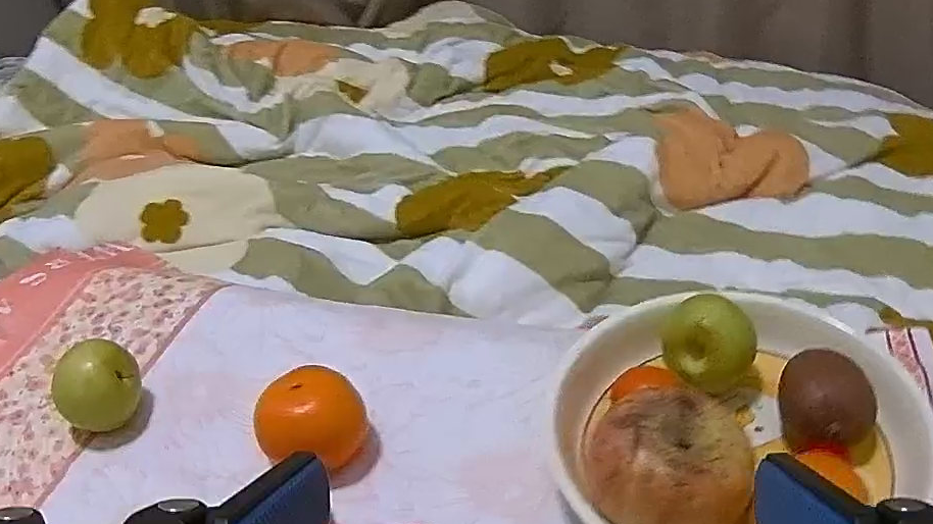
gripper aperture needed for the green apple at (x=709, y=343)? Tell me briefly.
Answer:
My estimate is 0.050 m.
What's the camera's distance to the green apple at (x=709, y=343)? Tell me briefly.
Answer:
That's 0.381 m.
